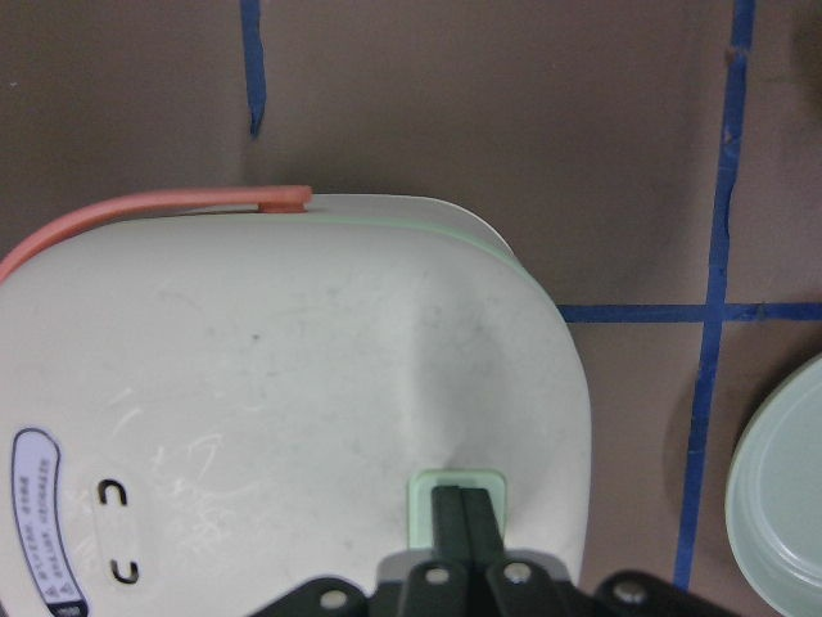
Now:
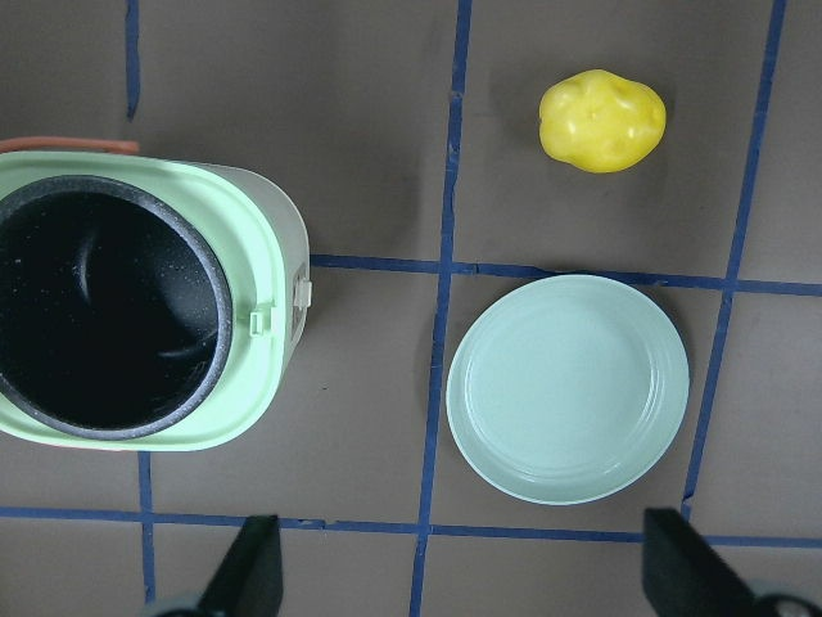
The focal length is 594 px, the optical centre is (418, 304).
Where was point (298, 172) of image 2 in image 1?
[496, 192]
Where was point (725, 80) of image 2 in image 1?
out of view
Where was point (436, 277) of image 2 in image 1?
[699, 326]
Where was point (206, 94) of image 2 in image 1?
[360, 90]
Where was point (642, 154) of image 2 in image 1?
out of view
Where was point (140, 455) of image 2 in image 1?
hidden
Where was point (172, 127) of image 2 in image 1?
[314, 143]
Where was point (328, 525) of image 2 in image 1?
out of view
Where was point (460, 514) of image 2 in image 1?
out of view
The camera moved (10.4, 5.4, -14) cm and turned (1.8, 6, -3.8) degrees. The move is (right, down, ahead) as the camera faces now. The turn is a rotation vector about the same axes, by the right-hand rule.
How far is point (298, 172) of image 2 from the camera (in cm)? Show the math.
Match in image 1: (496, 192)
Lens distortion: small
Without the rotation = (496, 192) rotated by (-1.8, -6, 3.8) degrees = (440, 215)
Shift in x = 440 - 298 = 142 px
Pixels from centre = 440 - 418 = 22 px
Depth = (focal length · move right - pixels from centre · move ahead) / shift = (594 · 10.4 - 22 · (-14)) / 142 = (6177.6 - (-308)) / 142 = 6485.6 / 142 = 45.7 cm
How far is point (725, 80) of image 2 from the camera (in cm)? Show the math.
Match in image 1: out of view, so can't triangulate
Estimated depth ≈ 45.0 cm
